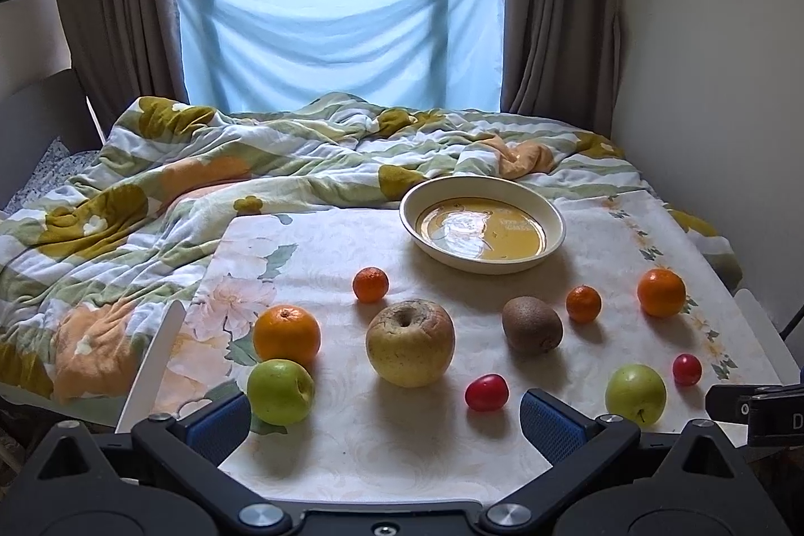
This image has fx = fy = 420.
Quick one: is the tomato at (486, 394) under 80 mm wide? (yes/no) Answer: yes
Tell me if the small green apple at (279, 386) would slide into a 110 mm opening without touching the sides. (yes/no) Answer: yes
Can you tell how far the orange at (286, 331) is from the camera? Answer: Depth: 335 mm.
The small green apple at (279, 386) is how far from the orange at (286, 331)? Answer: Roughly 56 mm in a straight line.
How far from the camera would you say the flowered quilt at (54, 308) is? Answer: About 675 mm.
